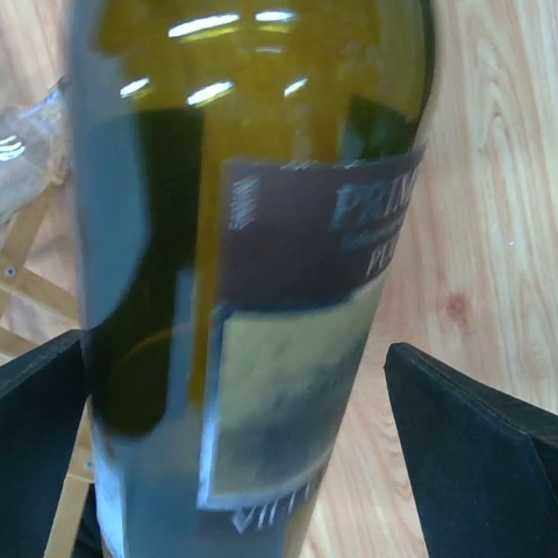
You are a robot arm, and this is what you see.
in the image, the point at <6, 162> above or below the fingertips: above
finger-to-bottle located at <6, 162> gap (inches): 10.7
